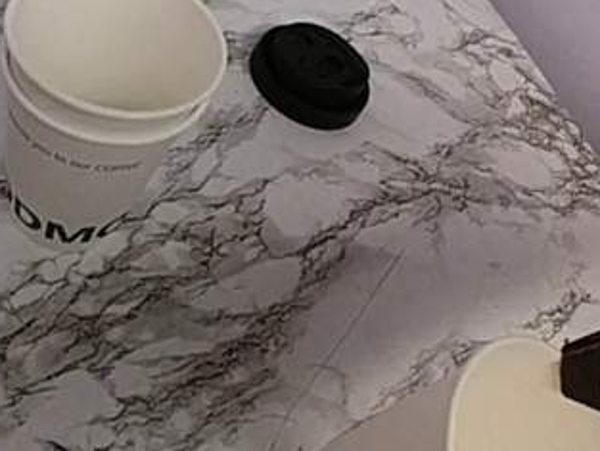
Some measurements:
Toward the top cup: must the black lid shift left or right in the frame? left
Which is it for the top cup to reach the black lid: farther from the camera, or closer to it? farther
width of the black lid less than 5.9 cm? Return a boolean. false
